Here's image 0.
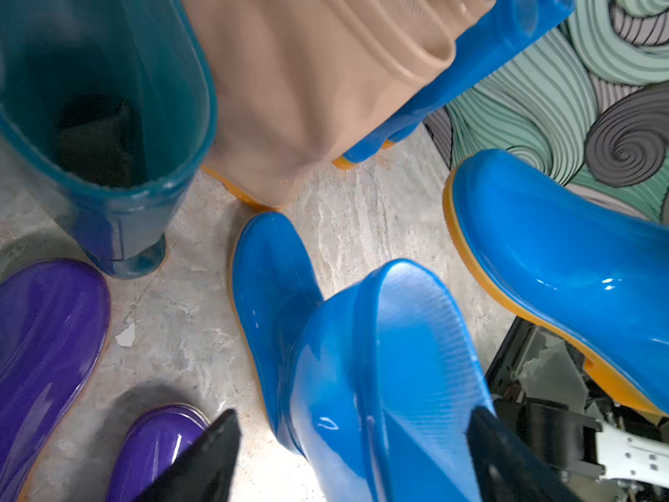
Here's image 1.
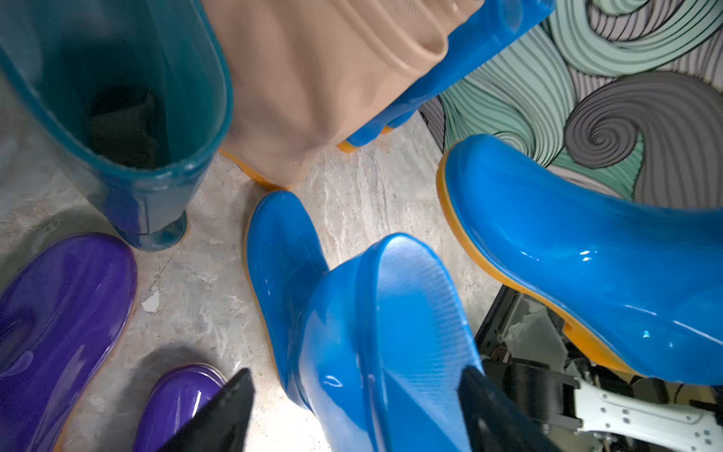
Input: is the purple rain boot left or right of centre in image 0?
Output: left
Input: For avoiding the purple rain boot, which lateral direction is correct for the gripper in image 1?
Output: right
